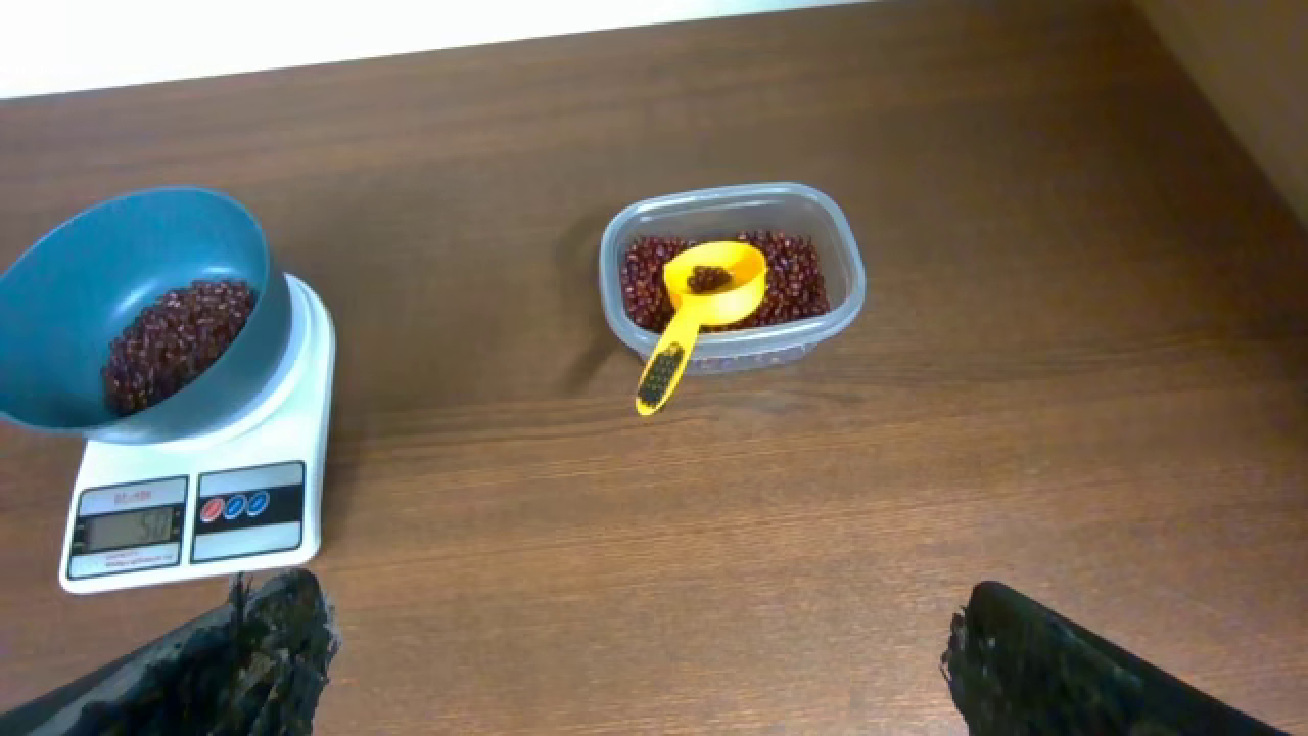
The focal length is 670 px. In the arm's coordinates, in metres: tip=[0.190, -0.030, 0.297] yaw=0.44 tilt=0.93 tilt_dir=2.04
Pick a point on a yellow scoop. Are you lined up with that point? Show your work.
Yellow scoop: pixel (724, 305)
Where the gripper would land, going straight down: (666, 699)
Gap right in the image ≈ 0.036 m
Gap up in the image ≈ 0.214 m
Image right, in the arm's axes = (cos(yaw), sin(yaw)) = (cos(0.44), sin(0.44)) = (0.905, 0.426)
Image up, in the arm's axes = (-sin(yaw), cos(yaw)) = (-0.426, 0.905)
Move = gap right * image right + gap up * image up = 0.036 * (0.905, 0.426) + 0.214 * (-0.426, 0.905) = (-0.059, 0.209) m
New position = tip + move = (0.190, -0.030) + (-0.059, 0.209) = (0.131, 0.179) m
Length of the move = sqrt((-0.059)^2 + 0.209^2) = 0.217 m
Lined up (within 0.02 m)? 0.217 >= 0.02, so no
